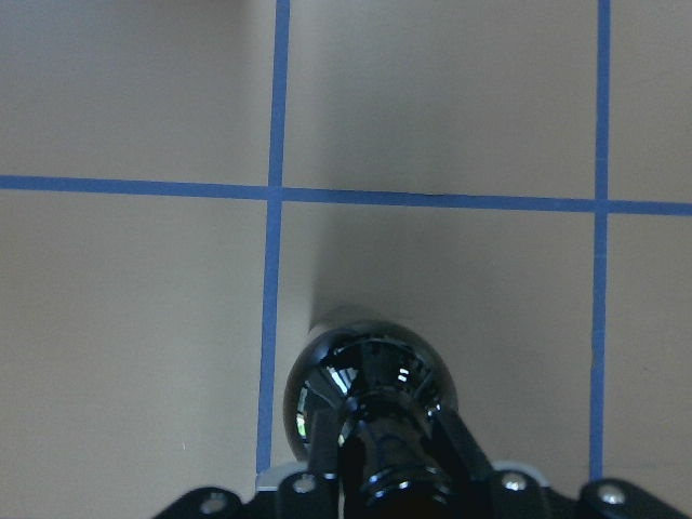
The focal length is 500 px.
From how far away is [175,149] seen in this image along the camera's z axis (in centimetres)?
35.7

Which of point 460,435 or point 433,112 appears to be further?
point 433,112

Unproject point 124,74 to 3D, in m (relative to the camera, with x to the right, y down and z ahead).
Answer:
(-0.161, -0.132, 0.356)

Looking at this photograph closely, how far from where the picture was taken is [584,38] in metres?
0.374

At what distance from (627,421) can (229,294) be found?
12.00 inches

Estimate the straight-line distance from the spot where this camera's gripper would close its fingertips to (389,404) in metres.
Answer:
0.014

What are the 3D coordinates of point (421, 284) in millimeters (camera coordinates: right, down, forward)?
(51, 19, 362)

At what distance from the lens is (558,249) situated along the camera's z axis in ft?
1.208

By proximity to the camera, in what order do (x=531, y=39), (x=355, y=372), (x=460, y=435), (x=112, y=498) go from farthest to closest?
(x=531, y=39)
(x=112, y=498)
(x=355, y=372)
(x=460, y=435)

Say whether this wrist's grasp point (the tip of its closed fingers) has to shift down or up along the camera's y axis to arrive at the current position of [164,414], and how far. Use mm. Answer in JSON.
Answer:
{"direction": "down", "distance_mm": 51}

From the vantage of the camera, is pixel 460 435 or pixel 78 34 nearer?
pixel 460 435

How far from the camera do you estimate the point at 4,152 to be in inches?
13.81

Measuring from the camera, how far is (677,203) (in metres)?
0.374

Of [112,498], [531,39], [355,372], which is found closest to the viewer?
[355,372]

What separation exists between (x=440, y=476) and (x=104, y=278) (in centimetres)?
30.2

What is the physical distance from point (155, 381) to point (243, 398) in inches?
2.48

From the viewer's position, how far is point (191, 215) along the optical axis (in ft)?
1.167

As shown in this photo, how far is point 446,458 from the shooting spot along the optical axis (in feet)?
0.459

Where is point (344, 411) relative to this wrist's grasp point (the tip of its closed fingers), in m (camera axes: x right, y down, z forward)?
(-0.014, -0.004, 0.019)

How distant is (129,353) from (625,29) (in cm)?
43.5

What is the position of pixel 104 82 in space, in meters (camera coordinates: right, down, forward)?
(-0.176, -0.126, 0.355)

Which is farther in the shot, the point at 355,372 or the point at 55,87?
the point at 55,87

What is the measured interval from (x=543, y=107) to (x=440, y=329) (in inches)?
7.13

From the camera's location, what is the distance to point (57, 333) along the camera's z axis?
34.9 cm

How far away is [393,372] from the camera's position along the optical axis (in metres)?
0.197

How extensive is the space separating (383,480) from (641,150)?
0.354 meters

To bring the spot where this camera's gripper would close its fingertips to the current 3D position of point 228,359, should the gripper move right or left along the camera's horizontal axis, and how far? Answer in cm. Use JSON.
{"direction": "left", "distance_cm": 9.8}
